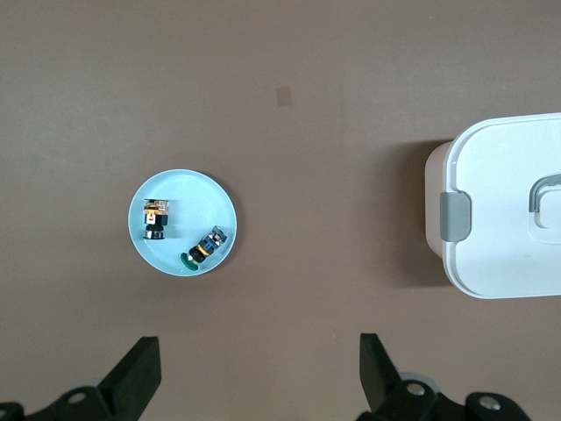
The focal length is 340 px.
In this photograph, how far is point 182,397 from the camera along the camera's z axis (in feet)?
2.113

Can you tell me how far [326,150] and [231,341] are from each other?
1.261ft

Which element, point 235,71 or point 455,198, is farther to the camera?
point 235,71

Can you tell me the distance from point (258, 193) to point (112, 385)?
18.75 inches

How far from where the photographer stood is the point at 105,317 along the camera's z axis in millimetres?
620

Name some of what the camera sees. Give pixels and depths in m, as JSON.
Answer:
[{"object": "orange switch", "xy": [156, 218], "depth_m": 0.554}, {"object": "light blue plate", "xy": [194, 200], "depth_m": 0.583}, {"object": "green cap", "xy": [205, 246], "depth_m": 0.560}, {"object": "white box", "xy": [503, 218], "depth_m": 0.424}]

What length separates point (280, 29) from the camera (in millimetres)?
538

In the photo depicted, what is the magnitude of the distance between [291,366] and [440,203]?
402mm

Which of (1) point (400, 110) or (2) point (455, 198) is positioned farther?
(1) point (400, 110)

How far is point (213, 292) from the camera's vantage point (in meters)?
0.610

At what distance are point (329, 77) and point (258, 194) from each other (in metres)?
0.223

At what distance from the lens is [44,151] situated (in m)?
0.574

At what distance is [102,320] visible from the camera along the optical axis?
622 mm

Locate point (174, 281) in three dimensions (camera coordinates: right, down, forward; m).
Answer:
(-0.195, 0.121, 0.608)

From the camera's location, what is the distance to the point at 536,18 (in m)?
0.532

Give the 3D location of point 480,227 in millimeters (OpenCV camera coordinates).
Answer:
(249, 17, 426)

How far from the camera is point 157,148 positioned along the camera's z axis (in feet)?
1.874
